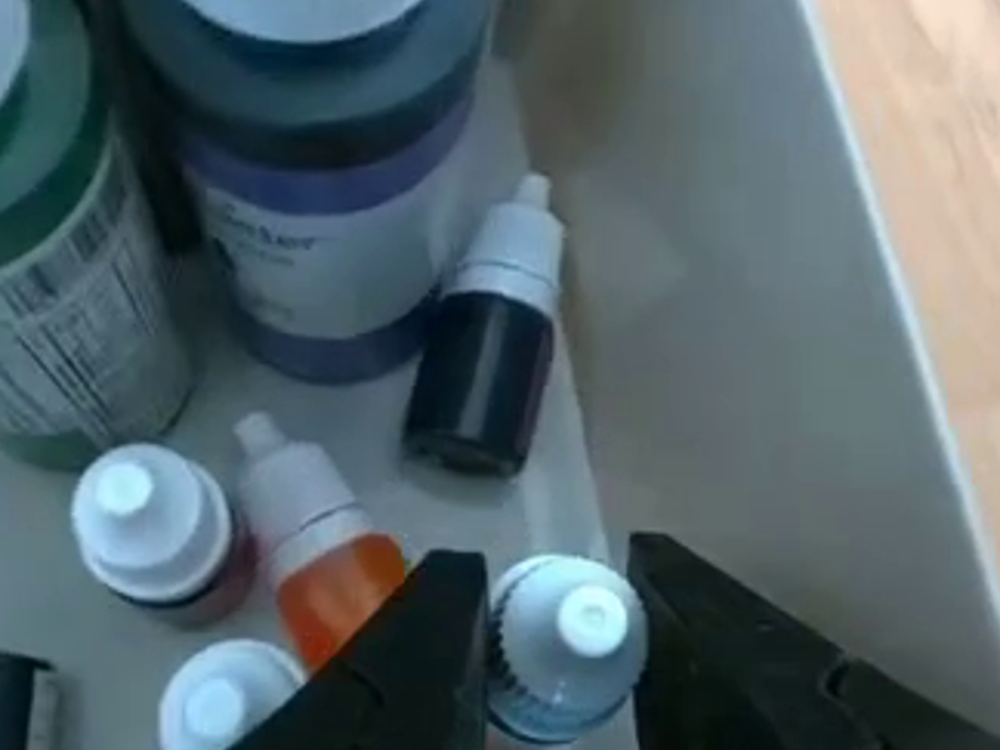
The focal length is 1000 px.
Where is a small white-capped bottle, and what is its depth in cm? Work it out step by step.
Position in the image: (566, 615)
Edge pixels: (567, 557), (567, 742)
Apparent size = 742 - 557 = 185 px
Actual size ≈ 1.6 cm
Depth = focal length · actual size / apparent size = 1000 · 1.6 / 185 = 8.6 cm
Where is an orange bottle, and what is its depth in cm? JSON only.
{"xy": [334, 563], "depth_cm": 13.1}
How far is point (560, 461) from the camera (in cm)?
16.4
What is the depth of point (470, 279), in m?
0.153
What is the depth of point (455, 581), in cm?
9.2
